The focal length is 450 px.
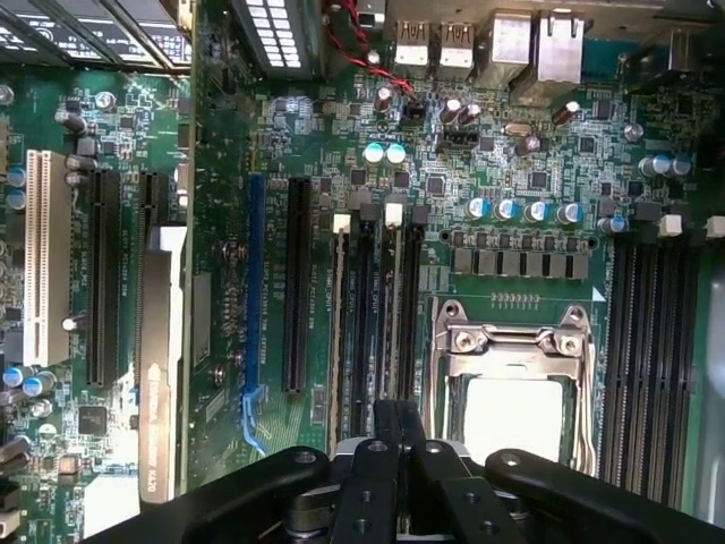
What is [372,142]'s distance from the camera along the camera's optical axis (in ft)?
0.63

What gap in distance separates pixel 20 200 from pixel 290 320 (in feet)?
0.39

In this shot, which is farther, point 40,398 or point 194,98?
point 40,398

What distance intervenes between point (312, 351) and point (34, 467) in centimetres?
13.0

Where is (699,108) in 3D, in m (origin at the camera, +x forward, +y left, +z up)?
(0.198, -0.151, 0.076)

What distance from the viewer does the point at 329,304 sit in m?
0.19

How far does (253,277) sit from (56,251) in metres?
0.08

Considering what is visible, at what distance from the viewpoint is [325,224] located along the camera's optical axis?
0.19 meters

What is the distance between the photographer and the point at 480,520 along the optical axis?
0.08 metres

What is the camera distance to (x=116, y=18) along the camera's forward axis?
5.81 inches

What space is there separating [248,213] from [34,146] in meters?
0.10

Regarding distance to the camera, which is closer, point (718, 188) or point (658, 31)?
point (658, 31)

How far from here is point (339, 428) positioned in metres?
0.19

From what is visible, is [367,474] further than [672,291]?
No

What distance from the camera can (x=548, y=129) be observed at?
0.19 metres

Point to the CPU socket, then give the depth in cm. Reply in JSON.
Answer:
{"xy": [515, 397], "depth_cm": 19.1}

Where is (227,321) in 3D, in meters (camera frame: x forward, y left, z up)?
(0.156, 0.047, -0.015)

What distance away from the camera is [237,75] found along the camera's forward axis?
15.4cm
